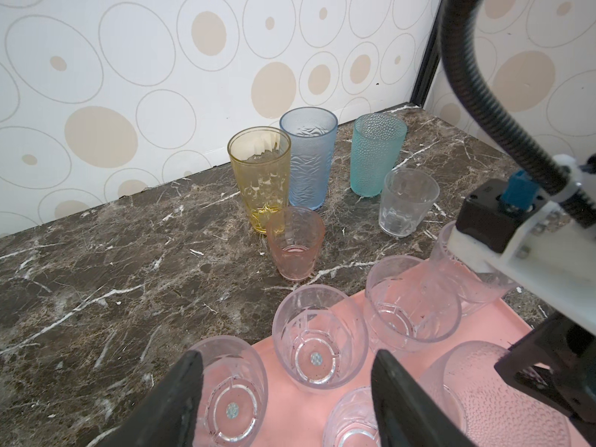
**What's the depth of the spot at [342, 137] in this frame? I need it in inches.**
23.3

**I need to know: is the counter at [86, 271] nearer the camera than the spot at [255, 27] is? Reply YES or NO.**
YES

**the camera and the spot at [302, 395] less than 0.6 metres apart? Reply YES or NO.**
YES

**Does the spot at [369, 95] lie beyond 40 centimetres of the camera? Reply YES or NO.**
YES

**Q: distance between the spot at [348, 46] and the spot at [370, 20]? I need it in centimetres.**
6.2

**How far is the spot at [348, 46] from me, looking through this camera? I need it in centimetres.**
55.3

